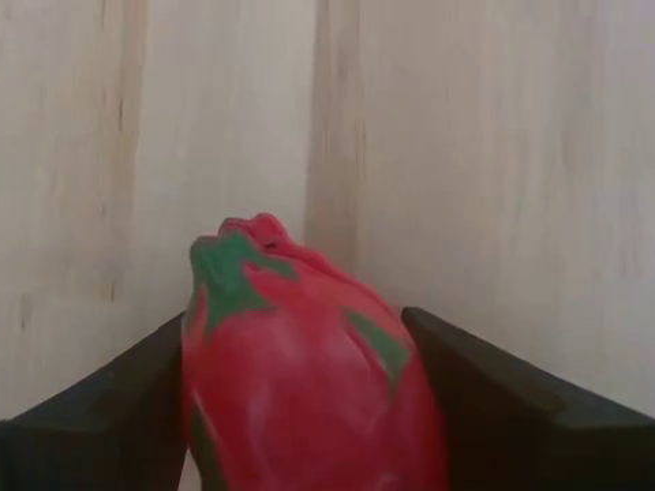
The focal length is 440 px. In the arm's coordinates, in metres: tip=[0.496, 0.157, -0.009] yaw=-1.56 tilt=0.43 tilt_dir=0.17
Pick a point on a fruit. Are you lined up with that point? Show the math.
Fruit: pixel (302, 368)
Going straight down, the gripper lands at: (307, 324)
Offset right in the picture: about -0.002 m
Offset up in the picture: about -0.004 m
Picture right, in the arm's axes = (cos(yaw), sin(yaw)) = (cos(-1.56), sin(-1.56)) = (0.011, -1.000)
Picture up, in the arm's axes = (-sin(yaw), cos(yaw)) = (1.000, 0.011)
Move = offset right * picture right + offset up * picture up = -0.002 * (0.011, -1.000) + (-0.004) * (1.000, 0.011) = (-0.004, 0.002) m
New position = tip + move = (0.496, 0.157) + (-0.004, 0.002) = (0.492, 0.159) m
Length of the move = sqrt((-0.004)^2 + 0.002^2) = 0.004 m
Lined up (within 0.02 m)? 0.004 < 0.02, so yes
